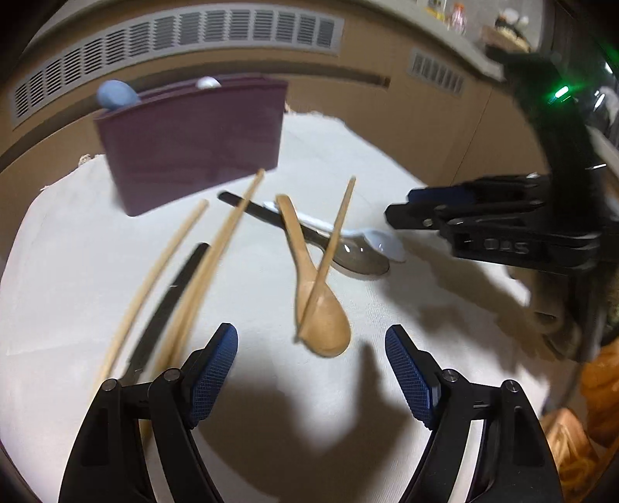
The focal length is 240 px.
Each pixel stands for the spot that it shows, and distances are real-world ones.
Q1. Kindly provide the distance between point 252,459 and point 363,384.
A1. 7.9cm

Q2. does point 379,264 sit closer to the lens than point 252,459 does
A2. No

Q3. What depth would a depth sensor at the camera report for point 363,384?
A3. 12.8cm

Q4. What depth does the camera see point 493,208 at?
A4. 9.9cm

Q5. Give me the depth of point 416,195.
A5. 17.9cm

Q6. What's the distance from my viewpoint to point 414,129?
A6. 54.0cm

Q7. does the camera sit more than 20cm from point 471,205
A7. No

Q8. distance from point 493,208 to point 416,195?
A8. 8.5cm

